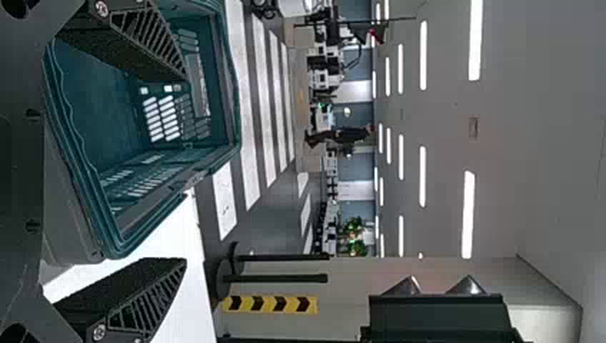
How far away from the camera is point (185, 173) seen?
34.5 cm

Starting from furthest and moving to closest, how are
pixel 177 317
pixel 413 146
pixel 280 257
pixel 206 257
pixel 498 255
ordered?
pixel 413 146 > pixel 498 255 > pixel 280 257 > pixel 206 257 > pixel 177 317

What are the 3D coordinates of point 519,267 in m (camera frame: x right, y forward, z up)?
(1.941, 2.756, -0.880)

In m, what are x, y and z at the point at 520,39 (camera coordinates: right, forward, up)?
(1.998, 2.816, 1.202)

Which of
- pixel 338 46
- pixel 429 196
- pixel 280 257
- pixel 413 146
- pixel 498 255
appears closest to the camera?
pixel 280 257

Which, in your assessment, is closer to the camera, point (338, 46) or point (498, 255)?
point (498, 255)

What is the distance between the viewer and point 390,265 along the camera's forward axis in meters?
3.018

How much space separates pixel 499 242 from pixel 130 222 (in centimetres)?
390.2

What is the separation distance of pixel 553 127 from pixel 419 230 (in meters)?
4.695

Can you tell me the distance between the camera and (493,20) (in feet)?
10.832

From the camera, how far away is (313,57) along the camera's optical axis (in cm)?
876.5

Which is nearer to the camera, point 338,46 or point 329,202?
point 338,46

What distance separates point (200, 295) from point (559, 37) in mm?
3031

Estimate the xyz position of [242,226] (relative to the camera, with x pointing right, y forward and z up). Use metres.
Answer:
(-0.625, 3.190, -0.582)

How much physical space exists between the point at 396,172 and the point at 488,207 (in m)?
5.856

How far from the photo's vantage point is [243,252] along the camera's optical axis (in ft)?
10.477

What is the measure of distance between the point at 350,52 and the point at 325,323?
10586 mm

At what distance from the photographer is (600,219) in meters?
2.030

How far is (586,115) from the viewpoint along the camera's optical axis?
2.113m

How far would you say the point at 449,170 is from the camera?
15.906 ft

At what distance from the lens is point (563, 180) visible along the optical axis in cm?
234.8

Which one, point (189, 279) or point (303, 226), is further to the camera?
point (303, 226)

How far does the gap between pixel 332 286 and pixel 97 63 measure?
104.20 inches
